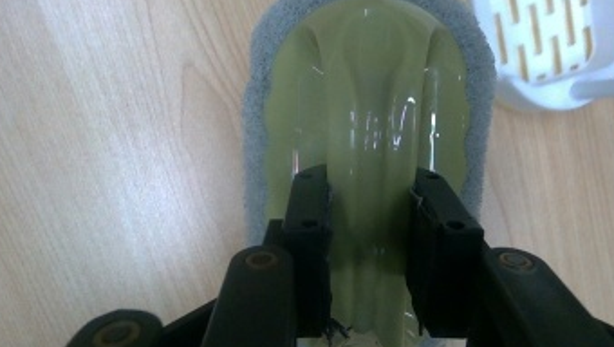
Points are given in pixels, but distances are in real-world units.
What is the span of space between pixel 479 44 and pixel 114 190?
0.154 m

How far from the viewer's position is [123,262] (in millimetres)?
177

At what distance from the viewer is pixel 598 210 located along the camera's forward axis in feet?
0.672

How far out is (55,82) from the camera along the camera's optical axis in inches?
6.46

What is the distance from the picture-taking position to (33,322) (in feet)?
0.577

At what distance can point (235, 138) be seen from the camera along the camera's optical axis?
17.6 centimetres

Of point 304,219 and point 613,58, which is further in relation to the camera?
point 613,58

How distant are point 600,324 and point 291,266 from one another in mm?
48

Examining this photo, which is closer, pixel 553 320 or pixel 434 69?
pixel 553 320

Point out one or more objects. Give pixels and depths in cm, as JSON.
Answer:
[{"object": "scrubber", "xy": [369, 82], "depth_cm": 9.0}]

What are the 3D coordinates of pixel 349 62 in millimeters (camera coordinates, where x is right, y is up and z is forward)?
(10, 26, 90)

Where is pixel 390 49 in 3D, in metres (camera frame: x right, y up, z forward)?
(0.020, 0.029, 0.090)

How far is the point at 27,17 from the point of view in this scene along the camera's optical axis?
160mm

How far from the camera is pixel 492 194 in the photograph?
0.641 ft

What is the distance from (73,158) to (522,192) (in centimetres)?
21.2

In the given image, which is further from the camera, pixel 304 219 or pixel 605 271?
pixel 605 271

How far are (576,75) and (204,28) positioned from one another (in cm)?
16.3

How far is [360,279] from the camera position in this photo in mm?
93
